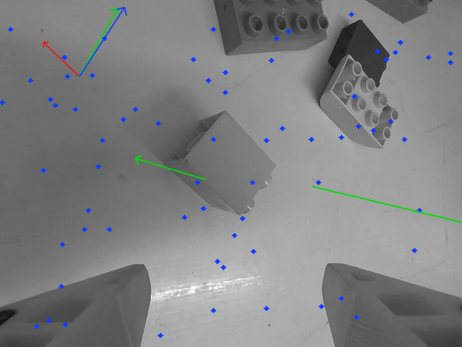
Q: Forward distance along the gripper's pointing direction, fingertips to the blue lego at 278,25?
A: Only counting the approach direction, the blue lego at 278,25 is forward of the fingertip plane by 0.107 metres.
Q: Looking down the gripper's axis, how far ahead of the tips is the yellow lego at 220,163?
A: The forward distance from the fingertips along the gripper's pointing direction to the yellow lego at 220,163 is 0.047 metres.
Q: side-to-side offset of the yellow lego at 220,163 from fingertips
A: The horizontal offset in the image from the tool tip to the yellow lego at 220,163 is 0.007 metres to the left.
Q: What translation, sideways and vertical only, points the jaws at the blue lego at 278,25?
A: In the plane normal to the approach direction, the tool must move to align with the blue lego at 278,25 by 0.024 metres to the right and 0.078 metres up.
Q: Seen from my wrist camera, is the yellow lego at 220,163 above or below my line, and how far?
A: In the gripper's own frame, the yellow lego at 220,163's up/down displacement from the approach line is 0.021 metres up.
